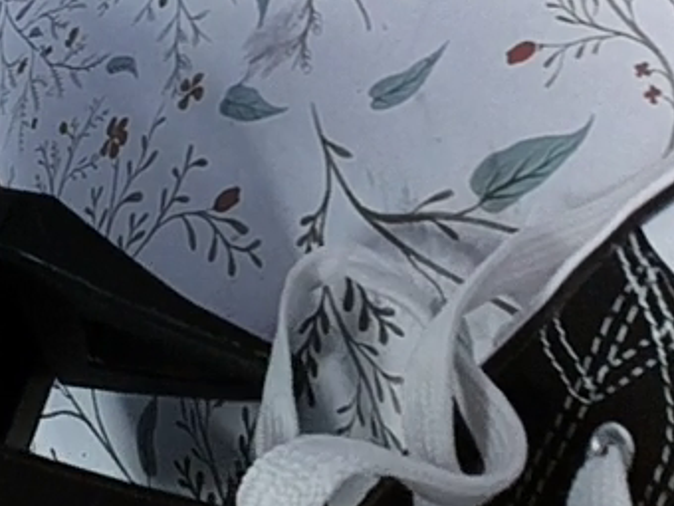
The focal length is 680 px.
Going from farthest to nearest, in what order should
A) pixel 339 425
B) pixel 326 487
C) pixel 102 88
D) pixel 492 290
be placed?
pixel 102 88, pixel 339 425, pixel 492 290, pixel 326 487

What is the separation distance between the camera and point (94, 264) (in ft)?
0.491

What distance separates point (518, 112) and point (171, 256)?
0.397 ft

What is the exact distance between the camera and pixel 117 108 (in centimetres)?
26.6

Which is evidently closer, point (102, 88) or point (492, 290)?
point (492, 290)

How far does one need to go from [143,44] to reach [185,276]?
0.116 metres

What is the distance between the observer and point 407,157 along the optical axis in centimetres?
17.0

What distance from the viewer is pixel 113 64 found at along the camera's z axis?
0.279 m

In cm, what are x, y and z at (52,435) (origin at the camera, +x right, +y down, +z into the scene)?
(-10.4, 7.1, 23.3)

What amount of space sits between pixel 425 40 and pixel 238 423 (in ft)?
0.379

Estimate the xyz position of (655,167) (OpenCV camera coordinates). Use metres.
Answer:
(0.066, -0.016, 0.130)

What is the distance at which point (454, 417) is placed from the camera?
0.114m

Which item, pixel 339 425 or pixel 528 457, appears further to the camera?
pixel 339 425

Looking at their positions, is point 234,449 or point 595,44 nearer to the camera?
point 595,44

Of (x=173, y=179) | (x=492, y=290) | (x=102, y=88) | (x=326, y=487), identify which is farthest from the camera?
(x=102, y=88)

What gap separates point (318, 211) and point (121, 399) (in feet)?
0.308

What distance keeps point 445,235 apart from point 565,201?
30mm

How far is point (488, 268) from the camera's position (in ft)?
0.440

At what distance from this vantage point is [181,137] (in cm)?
23.2

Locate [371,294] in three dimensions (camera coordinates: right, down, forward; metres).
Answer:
(0.009, 0.010, 0.166)

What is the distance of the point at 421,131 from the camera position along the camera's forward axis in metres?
0.169

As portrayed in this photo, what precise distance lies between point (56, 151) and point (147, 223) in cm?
9.3

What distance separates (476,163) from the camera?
157 mm
